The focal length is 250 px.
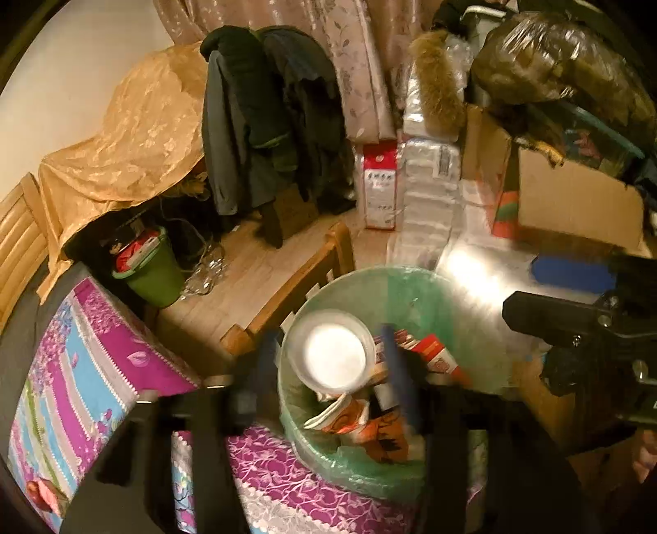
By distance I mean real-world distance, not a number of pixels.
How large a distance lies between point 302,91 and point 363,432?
0.90m

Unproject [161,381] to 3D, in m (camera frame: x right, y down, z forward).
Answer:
(-0.238, 0.153, 0.269)

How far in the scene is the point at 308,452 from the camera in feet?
0.60

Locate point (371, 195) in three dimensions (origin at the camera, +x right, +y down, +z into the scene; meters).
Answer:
(0.182, -0.339, 1.075)

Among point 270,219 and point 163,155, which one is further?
point 270,219

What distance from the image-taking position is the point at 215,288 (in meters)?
1.11

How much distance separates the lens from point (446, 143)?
1.979 feet

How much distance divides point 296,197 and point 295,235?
0.20 meters

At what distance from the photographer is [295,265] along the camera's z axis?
45.11 inches

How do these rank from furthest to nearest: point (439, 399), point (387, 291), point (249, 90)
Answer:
point (249, 90)
point (387, 291)
point (439, 399)

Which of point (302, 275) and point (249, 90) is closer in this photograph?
point (302, 275)

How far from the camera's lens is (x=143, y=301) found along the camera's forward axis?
38.35 inches

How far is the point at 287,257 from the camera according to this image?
119.4 centimetres

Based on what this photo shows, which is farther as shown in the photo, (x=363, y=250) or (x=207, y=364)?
(x=363, y=250)

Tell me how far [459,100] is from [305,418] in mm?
764

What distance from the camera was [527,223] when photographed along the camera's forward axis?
326 millimetres

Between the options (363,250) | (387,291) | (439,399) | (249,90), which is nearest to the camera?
(439,399)

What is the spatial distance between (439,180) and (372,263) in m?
0.49

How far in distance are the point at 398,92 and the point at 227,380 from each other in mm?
1096

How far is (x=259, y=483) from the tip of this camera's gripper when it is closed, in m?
0.19

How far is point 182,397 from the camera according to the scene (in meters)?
0.07

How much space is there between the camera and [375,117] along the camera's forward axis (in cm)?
80.6

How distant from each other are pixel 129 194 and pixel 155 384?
84.9 centimetres

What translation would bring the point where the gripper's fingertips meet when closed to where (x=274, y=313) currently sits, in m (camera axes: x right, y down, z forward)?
(-0.072, 0.018, 0.181)

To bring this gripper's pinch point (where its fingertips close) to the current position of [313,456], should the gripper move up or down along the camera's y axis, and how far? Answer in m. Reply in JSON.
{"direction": "down", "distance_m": 0.127}

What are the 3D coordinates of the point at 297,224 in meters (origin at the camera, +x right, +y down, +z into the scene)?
(-0.175, -0.248, 1.302)

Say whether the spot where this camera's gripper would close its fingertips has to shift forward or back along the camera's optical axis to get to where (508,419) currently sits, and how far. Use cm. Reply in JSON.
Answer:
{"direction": "back", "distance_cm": 7.6}
